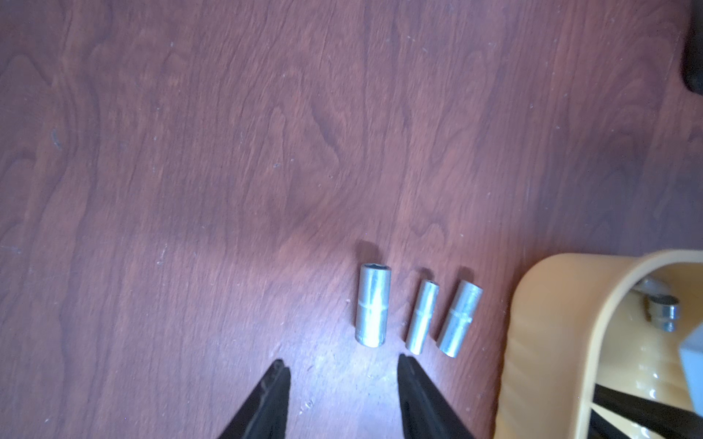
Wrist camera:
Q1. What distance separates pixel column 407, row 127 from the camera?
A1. 16.7 centimeters

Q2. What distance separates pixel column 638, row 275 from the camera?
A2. 12.3 centimeters

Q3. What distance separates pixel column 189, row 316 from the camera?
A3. 15.6 centimeters

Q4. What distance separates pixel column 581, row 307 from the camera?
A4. 13.0 centimeters

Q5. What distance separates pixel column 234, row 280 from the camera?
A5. 15.8 centimeters

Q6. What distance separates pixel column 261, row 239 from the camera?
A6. 15.9 centimeters

